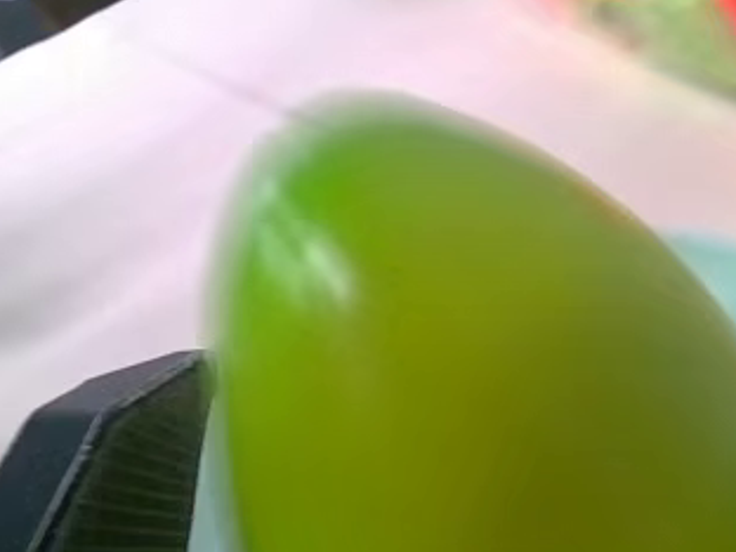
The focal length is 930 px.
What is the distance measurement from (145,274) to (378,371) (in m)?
0.243

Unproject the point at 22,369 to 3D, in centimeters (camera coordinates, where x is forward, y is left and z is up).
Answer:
(28.4, 10.5, -2.9)

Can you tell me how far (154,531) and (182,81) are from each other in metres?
0.395

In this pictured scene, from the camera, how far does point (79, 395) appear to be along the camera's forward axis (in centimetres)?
8.4

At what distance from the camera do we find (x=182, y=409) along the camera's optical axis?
8.8 cm

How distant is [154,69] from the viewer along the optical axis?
1.566 feet

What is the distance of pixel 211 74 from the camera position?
44.7cm

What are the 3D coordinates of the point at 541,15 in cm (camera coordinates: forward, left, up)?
(37.6, -6.9, 10.4)

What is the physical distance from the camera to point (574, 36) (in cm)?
35.0

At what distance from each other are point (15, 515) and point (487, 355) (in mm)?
37

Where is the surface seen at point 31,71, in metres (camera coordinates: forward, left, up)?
(0.552, 0.195, 0.118)

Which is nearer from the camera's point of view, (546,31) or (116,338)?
(116,338)

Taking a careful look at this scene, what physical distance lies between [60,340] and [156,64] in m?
0.231

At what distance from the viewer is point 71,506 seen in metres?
0.065

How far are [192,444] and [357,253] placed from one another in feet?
0.086

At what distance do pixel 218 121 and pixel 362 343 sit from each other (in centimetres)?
32.9

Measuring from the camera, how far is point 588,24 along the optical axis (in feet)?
1.141

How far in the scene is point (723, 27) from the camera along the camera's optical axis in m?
0.262

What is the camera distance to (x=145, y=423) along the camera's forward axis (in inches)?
3.12
